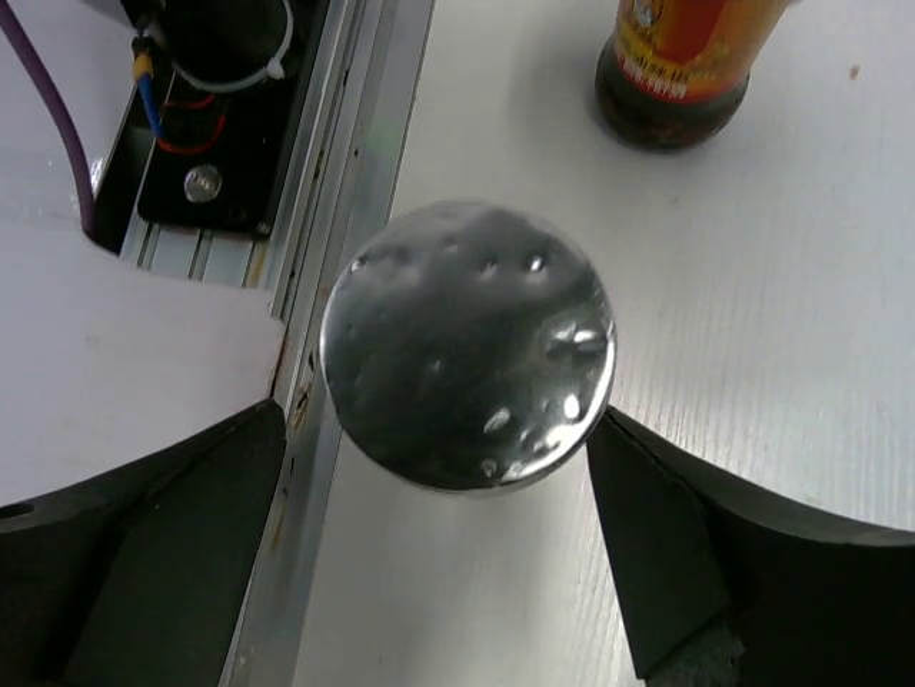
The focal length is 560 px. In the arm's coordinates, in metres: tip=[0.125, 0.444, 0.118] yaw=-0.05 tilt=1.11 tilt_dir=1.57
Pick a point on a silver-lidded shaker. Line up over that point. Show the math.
Silver-lidded shaker: at (471, 345)
Where the gripper would land: (434, 414)
Error right in the picture ≈ 0.013 m
Error up in the picture ≈ 0.006 m
Picture right, in the arm's axes = (cos(yaw), sin(yaw)) = (cos(-0.05), sin(-0.05)) = (0.999, -0.050)
Picture up, in the arm's axes = (-sin(yaw), cos(yaw)) = (0.050, 0.999)
Move = error right × picture right + error up × picture up = 0.013 × (0.999, -0.050) + 0.006 × (0.050, 0.999) = (0.013, 0.005) m
Target = tip + move = (0.125, 0.444) + (0.013, 0.005) = (0.138, 0.449) m
Distance to move = √(0.013² + 0.005²) = 0.014 m
Lined up before the move (within 0.02 m)? 0.014 < 0.02, so yes
